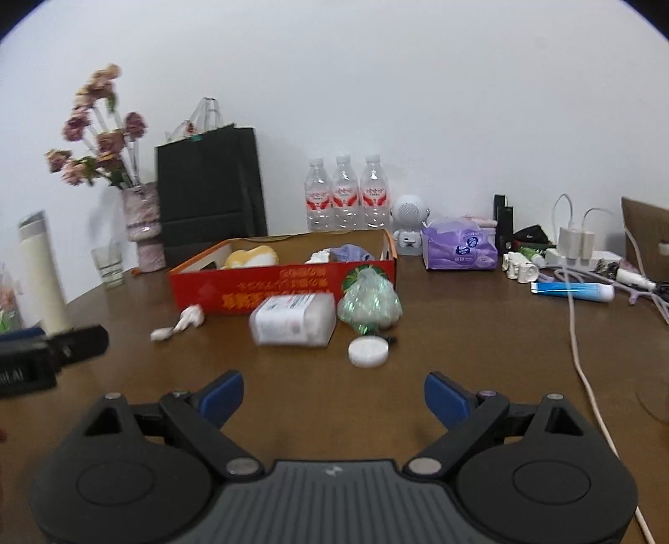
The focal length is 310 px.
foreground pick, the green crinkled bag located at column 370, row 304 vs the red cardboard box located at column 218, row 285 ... the green crinkled bag
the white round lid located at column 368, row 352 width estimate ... 3.9cm
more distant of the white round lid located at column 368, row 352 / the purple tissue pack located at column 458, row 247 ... the purple tissue pack
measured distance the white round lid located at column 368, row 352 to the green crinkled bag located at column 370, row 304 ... 5.9cm
